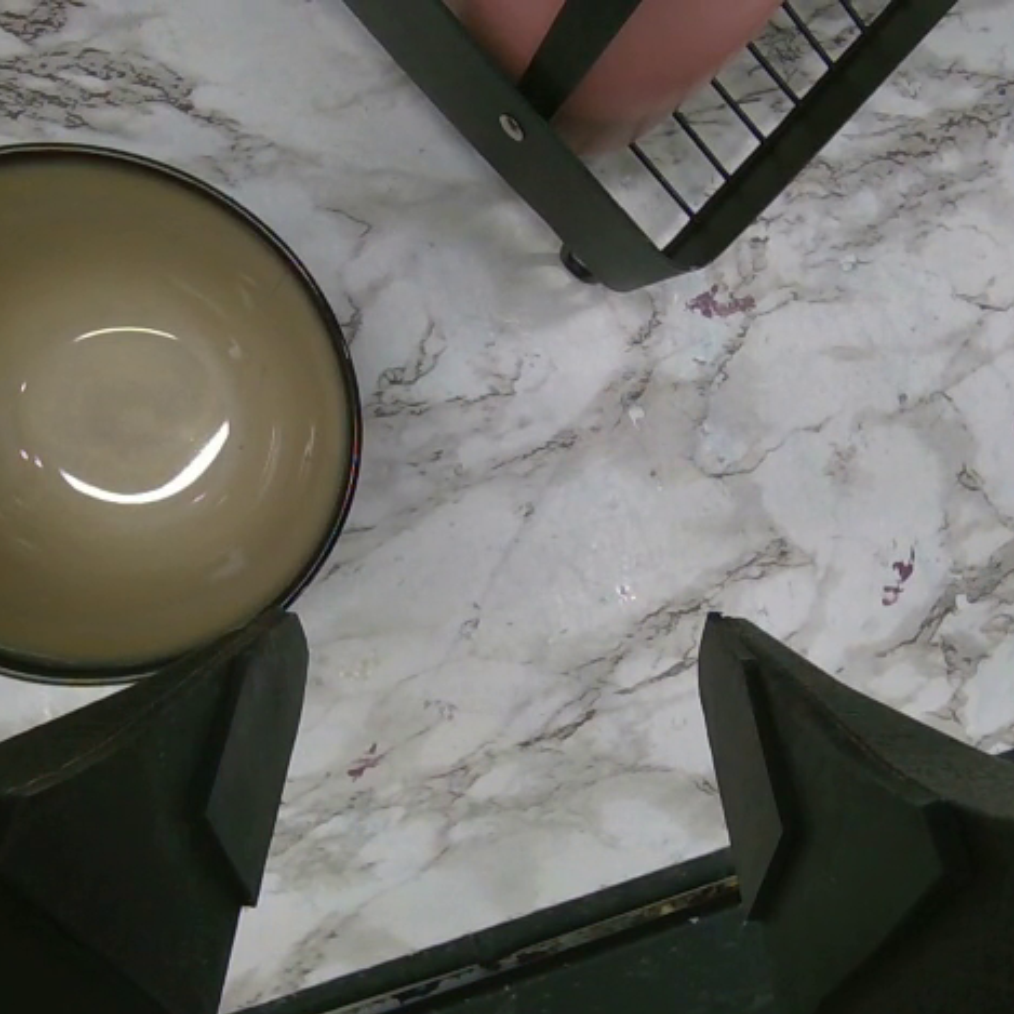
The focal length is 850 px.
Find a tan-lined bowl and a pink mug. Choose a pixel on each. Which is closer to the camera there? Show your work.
Tan-lined bowl: at (102, 394), depth: about 24.3 cm
Pink mug: at (673, 44), depth: about 18.8 cm
Comparison: 18.8 < 24.3
Closer: pink mug
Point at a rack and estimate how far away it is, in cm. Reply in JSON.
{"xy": [814, 55], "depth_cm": 30.0}
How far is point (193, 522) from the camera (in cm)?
25.1
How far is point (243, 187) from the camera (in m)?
0.257
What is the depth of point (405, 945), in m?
0.305
